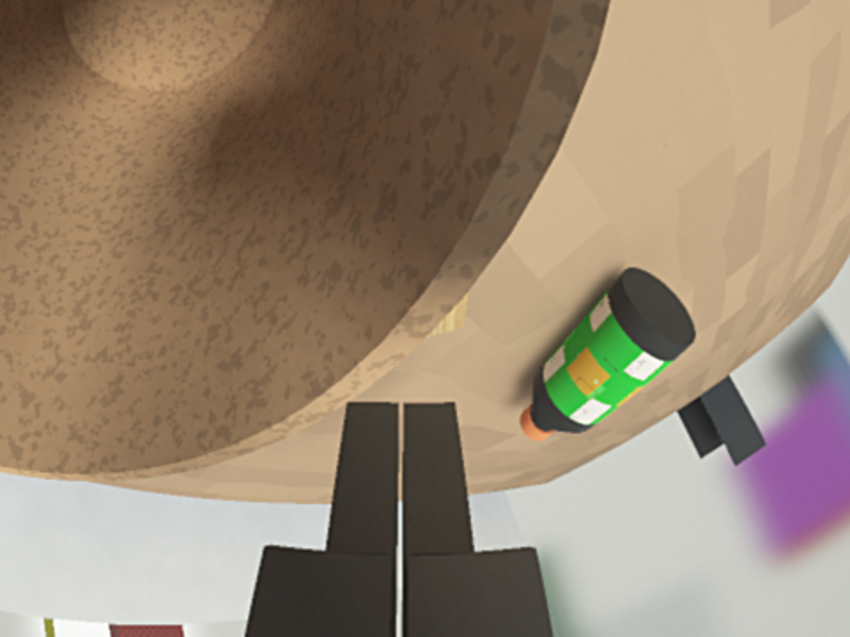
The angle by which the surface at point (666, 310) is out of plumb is 0 deg.
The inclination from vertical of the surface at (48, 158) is 9 deg.
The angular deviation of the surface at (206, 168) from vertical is 8 deg.
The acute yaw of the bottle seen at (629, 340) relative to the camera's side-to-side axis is 71 deg.
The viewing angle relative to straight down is 56 deg.
